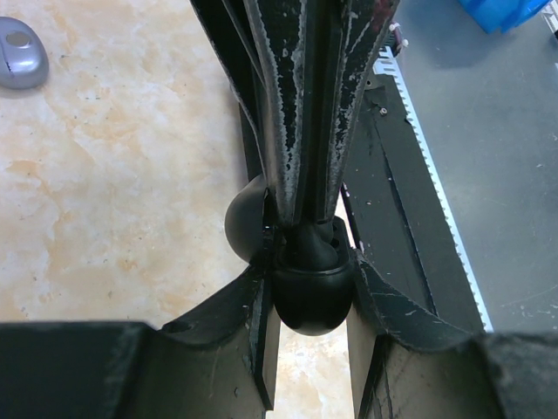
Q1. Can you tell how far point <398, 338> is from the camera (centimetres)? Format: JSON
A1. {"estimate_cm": 6.3}

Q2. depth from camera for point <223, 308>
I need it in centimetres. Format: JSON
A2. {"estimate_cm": 8.6}

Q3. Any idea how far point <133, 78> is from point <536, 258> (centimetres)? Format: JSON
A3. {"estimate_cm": 49.3}

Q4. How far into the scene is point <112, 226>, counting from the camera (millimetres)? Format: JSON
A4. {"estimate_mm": 321}

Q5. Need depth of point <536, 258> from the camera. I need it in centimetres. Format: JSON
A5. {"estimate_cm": 43.0}

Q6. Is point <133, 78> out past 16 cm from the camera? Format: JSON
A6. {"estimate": true}

